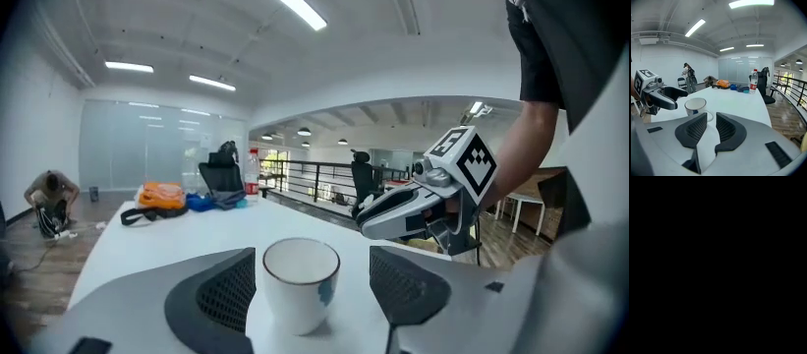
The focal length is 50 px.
depth of the spot at pixel 751,52:
3.89 meters.
depth at the spot at pixel 712,93:
0.53 meters.
distance camera to the spot at pixel 717,51:
5.12 meters.
